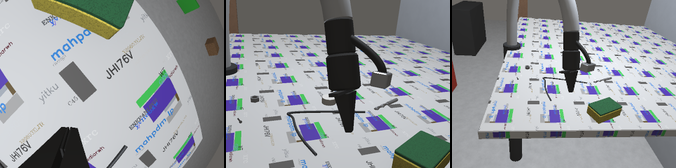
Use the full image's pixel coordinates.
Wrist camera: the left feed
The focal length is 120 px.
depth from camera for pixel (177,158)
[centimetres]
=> 18 centimetres.
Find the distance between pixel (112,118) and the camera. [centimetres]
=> 13 centimetres.
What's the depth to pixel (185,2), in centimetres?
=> 130 centimetres.
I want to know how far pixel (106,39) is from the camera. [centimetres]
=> 12 centimetres.
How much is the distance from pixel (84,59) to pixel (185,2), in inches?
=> 82 inches.
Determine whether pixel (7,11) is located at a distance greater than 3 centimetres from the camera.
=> Yes.
